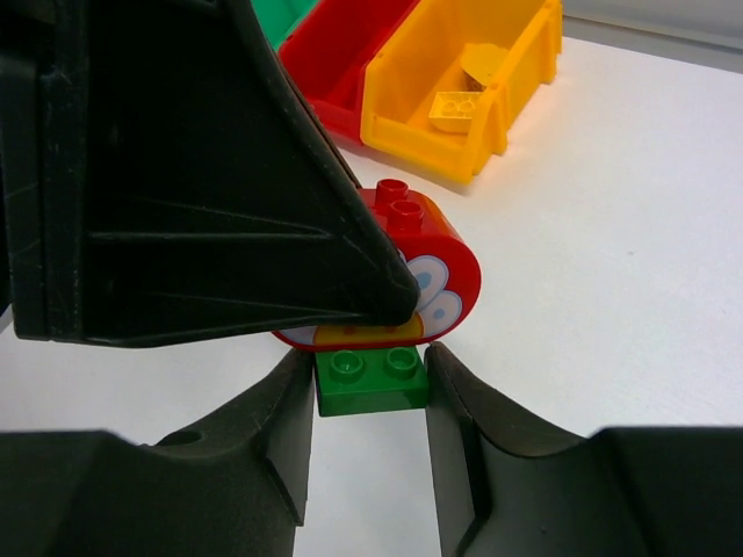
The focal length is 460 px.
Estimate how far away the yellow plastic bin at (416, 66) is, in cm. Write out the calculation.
Actual span ≈ 15.3 cm
Edge pixels: (365, 91), (534, 91)
Span in pixels = 534 - 365 = 169 px
Depth = focal length * actual span / span in pixels = 460 * 15.3 / 169 = 41.6 cm
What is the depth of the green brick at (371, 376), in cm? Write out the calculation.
Actual span ≈ 1.7 cm
Edge pixels: (370, 351), (374, 411)
Span in pixels = sqrt((374 - 370)^2 + (411 - 351)^2) = 60 px
Depth = focal length * actual span / span in pixels = 460 * 1.7 / 60 = 13.0 cm
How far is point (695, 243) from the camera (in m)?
0.318
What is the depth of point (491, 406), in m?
0.090
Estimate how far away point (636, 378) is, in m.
0.294
